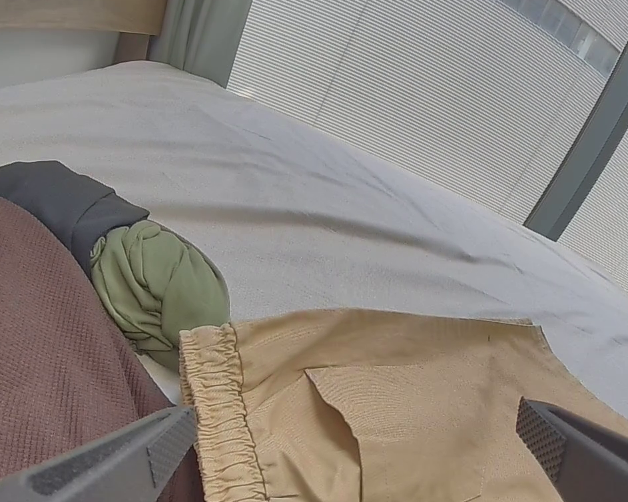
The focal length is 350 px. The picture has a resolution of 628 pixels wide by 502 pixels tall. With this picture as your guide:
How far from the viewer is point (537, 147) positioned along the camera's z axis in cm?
116.1

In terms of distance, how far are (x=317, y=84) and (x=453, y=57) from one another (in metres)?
0.483

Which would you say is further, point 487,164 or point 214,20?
point 487,164

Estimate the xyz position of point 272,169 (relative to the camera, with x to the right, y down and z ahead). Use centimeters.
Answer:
(-7.4, -14.1, 58.8)

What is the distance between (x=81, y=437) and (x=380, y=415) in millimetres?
166

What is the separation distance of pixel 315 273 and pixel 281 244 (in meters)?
0.056

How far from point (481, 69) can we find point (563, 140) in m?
0.473

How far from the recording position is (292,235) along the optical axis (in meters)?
0.428

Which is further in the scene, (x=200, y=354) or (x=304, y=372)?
(x=304, y=372)

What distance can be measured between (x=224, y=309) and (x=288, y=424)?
0.319ft

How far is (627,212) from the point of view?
113.2 cm

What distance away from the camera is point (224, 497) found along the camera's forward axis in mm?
133

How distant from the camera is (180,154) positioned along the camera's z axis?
493mm

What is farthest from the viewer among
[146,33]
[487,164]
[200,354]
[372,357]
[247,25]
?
[487,164]

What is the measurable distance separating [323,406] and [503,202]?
1.356 m

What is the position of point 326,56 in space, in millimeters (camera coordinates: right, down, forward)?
(32, -653, 1057)

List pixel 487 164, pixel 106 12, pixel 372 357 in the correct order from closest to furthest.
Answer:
1. pixel 372 357
2. pixel 106 12
3. pixel 487 164

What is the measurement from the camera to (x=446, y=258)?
56.0cm

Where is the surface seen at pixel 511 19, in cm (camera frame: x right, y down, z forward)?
(68.6, -82.4, 94.6)

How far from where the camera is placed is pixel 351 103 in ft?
3.699

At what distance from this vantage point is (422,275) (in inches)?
18.59

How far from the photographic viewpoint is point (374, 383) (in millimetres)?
239

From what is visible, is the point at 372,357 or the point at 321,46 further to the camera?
the point at 321,46
